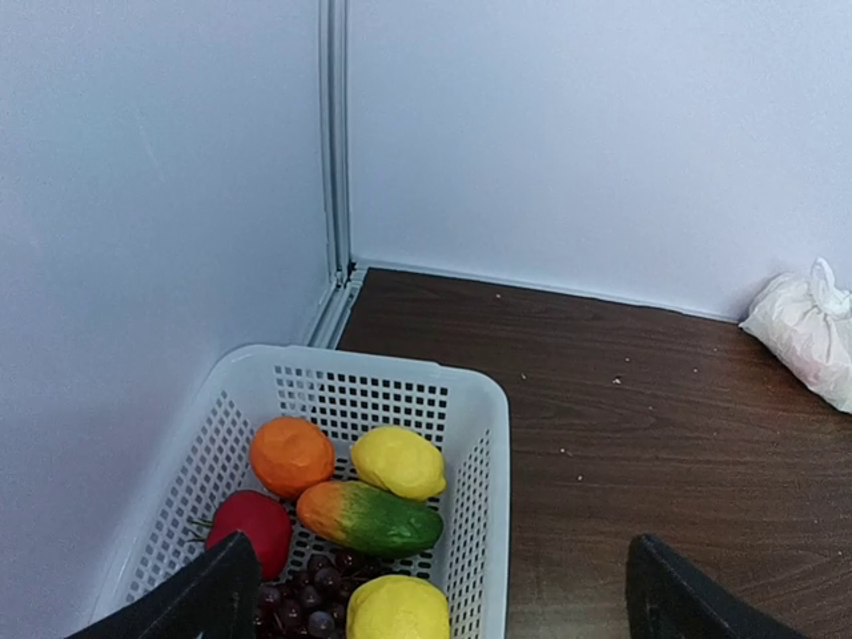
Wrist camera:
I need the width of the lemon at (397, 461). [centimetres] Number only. 5.7
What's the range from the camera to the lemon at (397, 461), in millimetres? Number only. 365
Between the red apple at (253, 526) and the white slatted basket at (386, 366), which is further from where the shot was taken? white slatted basket
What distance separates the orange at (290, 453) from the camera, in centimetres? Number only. 36.6
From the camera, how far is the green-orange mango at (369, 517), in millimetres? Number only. 328
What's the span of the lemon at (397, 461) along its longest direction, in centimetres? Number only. 8.5
